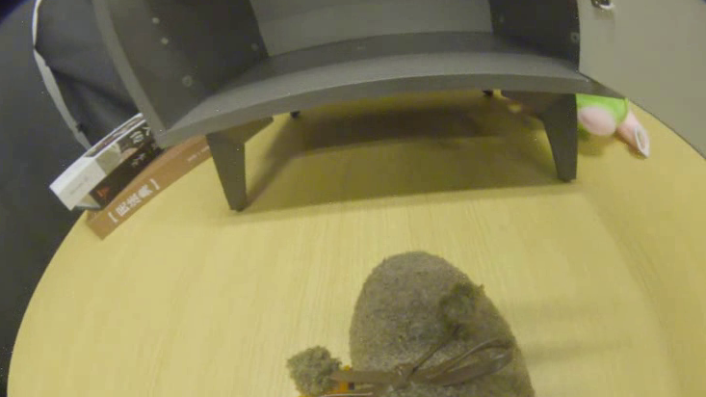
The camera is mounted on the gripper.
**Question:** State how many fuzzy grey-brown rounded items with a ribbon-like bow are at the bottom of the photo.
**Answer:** one

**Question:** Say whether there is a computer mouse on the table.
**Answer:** no

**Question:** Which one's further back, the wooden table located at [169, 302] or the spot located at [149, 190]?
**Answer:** The spot located at [149, 190].

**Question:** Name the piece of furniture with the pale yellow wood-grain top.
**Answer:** a table

